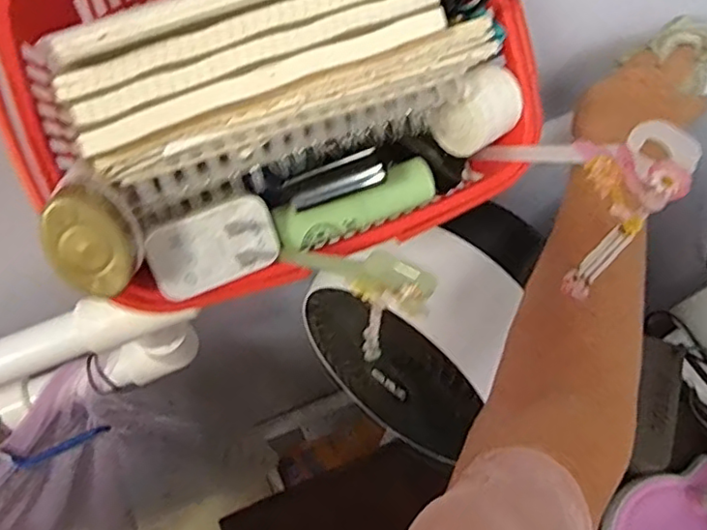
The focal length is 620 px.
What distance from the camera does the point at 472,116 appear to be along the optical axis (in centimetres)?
27.1

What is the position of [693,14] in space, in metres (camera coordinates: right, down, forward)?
(0.289, -0.212, 0.516)

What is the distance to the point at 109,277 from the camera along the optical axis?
0.679 feet

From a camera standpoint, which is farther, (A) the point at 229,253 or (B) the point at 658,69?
(B) the point at 658,69

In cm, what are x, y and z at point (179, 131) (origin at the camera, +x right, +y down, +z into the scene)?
(-6.6, -5.1, 23.7)

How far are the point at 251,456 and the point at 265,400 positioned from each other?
0.157m

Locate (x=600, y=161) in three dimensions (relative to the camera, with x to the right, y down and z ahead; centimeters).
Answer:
(9.3, -3.9, 23.1)

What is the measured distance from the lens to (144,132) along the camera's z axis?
0.226 m

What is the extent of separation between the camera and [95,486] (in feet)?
2.231

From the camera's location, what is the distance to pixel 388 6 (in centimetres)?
24.3

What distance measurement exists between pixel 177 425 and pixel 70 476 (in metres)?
0.116

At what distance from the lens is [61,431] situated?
20.98 inches

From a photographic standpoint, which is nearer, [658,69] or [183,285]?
[183,285]

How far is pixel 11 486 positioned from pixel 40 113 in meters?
0.453

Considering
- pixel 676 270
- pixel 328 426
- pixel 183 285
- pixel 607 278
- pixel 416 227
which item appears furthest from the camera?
pixel 328 426

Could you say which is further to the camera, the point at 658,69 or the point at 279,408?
the point at 279,408

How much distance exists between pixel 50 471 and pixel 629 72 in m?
0.631

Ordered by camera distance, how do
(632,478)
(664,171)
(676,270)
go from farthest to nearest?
(676,270) > (632,478) > (664,171)

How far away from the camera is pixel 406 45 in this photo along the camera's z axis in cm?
24.9

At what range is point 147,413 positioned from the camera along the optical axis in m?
0.608

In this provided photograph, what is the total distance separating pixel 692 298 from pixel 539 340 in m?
0.365

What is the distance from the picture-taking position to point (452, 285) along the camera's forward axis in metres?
0.482

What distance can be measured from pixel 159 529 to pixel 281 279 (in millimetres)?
1312
